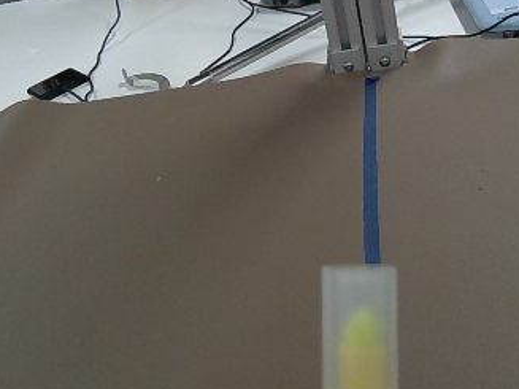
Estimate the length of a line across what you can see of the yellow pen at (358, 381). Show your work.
Physical size: about 1.5 cm
Endpoints: (322, 381), (395, 381)
Size in the image = 395 - 322 = 73 px
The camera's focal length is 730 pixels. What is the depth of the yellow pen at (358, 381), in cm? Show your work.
Depth = focal length * physical size / size in the image = 730 * 1.5 / 73 = 15.0 cm
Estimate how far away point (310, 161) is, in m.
0.564
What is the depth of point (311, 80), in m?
0.678
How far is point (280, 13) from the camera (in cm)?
110.8
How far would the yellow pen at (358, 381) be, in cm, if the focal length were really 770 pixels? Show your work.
Depth = focal length * physical size / size in the image = 770 * 1.5 / 73 = 15.8 cm
